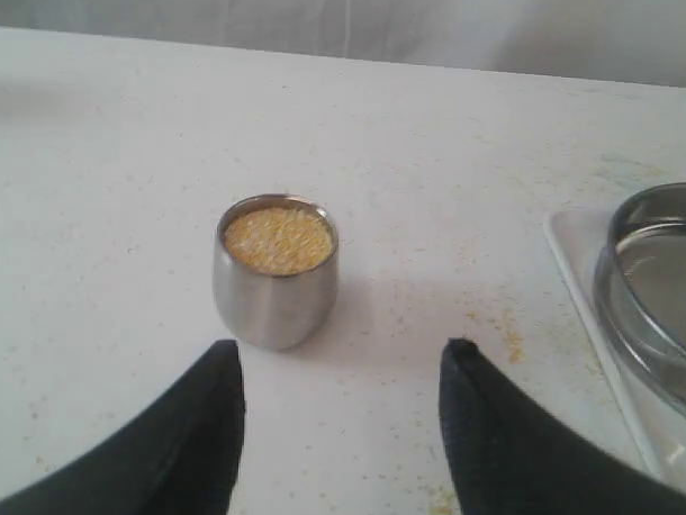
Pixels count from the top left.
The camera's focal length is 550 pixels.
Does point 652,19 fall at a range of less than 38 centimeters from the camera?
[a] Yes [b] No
b
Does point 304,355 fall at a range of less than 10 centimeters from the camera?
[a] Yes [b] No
b
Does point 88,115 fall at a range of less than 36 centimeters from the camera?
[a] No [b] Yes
a
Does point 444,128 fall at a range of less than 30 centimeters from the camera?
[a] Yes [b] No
b
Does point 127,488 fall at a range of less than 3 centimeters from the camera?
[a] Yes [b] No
b
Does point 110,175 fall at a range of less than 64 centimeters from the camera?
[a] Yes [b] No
a
